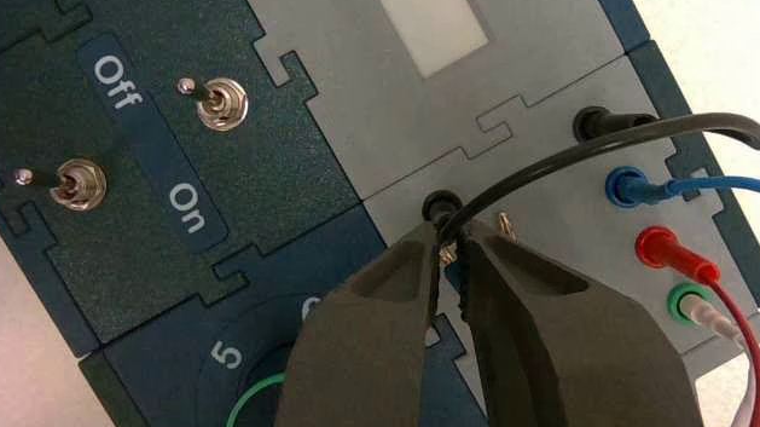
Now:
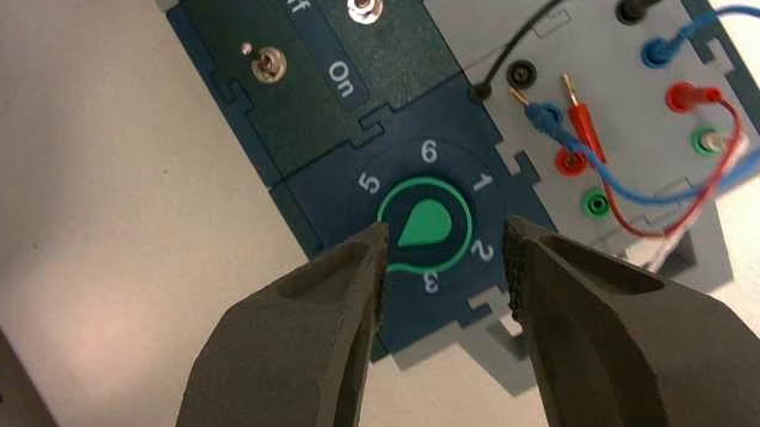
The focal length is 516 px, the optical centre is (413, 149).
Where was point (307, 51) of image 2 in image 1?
[137, 166]
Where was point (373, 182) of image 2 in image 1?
[233, 353]
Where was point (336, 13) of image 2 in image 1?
[180, 114]
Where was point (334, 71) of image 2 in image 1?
[176, 197]
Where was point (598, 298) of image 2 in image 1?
on the gripper
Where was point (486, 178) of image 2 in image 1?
hidden
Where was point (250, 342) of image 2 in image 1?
on the gripper
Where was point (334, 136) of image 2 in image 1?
[176, 288]
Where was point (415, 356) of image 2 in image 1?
out of view
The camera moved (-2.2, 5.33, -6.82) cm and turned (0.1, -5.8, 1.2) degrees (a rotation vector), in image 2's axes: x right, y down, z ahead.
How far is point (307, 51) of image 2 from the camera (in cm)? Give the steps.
In image 1: (137, 166)
Lens distortion: small
With the camera's turn undone = (137, 166) rotated by (-0.1, 5.8, -1.2) degrees = (201, 171)
Shift in y = 171 − 51 = 120 px
Pixels from centre = 171 − 149 = 22 px
Depth = (focal length × move down − pixels from centre × move ahead) ÷ shift = (516 × 5.33 − 22 × (-6.82)) ÷ 120 = (2750.28 − (-150.04)) ÷ 120 = 2900.32 ÷ 120 = 24.2 cm
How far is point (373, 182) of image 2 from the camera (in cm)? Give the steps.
In image 1: (233, 353)
Lens distortion: small
With the camera's turn undone = (233, 353) rotated by (-0.1, 5.8, -1.2) degrees = (294, 351)
Shift in y = 351 − 182 = 169 px
Pixels from centre = 351 − 149 = 202 px
Depth = (focal length × move down − pixels from centre × move ahead) ÷ shift = (516 × 5.33 − 202 × (-6.82)) ÷ 169 = (2750.28 − (-1377.64)) ÷ 169 = 4127.92 ÷ 169 = 24.4 cm
